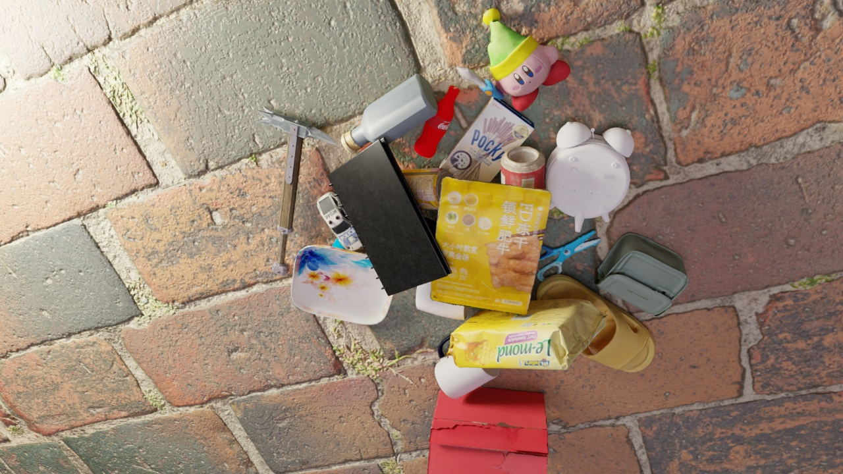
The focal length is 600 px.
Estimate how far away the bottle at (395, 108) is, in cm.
94.5
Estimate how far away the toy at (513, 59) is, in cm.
87.7
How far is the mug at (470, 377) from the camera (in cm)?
116.2
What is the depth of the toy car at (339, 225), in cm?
105.9
